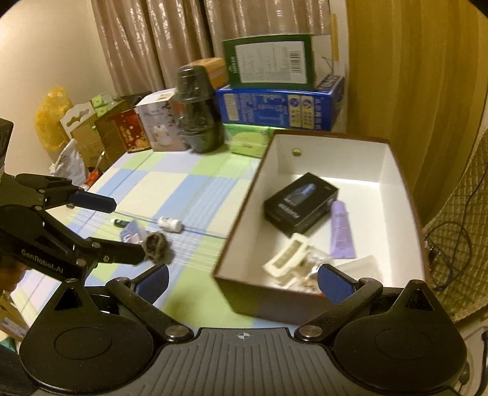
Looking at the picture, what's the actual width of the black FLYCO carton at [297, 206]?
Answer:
~88 mm
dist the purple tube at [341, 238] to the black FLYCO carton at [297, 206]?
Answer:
~95 mm
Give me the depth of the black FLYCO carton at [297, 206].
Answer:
~390 mm
